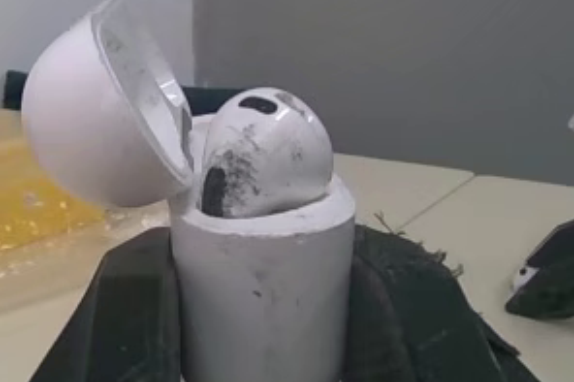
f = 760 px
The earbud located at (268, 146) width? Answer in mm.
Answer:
14 millimetres
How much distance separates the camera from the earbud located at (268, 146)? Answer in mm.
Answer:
78 millimetres
